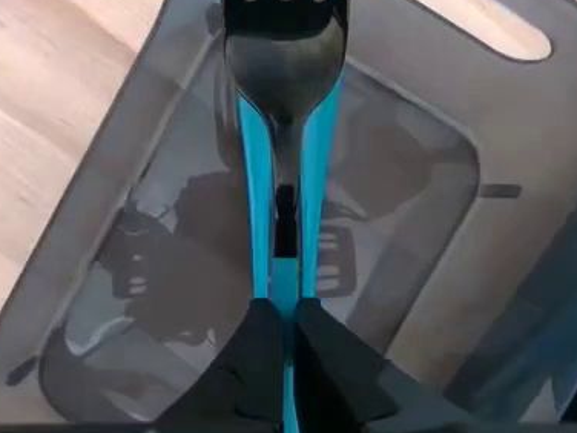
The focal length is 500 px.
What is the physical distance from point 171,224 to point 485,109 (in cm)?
13.2

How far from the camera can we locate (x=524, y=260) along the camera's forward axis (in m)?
0.21

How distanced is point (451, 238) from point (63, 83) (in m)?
0.16

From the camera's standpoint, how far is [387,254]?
0.20 meters

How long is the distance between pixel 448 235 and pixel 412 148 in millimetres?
38

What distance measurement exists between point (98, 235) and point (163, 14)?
0.09 meters

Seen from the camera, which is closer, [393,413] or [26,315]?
[393,413]

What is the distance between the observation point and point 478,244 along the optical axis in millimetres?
208

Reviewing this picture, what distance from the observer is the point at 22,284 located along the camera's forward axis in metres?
0.18

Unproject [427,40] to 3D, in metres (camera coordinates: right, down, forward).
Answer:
(0.054, -0.068, 0.201)

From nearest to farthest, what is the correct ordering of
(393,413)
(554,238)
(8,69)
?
(393,413), (8,69), (554,238)

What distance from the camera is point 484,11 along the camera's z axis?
0.20m

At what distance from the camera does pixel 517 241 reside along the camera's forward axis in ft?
0.69

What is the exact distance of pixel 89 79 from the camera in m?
0.18

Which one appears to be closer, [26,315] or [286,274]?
[286,274]

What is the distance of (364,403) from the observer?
0.211ft

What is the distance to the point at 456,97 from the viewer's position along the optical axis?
20.4cm

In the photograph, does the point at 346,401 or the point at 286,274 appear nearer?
the point at 346,401

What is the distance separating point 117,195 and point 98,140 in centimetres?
2.2

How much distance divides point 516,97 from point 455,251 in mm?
66

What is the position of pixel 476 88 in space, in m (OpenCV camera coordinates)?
(0.074, -0.050, 0.205)

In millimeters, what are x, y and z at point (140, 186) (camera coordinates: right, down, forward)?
(-57, -11, 187)

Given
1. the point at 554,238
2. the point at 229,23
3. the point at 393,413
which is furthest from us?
the point at 554,238
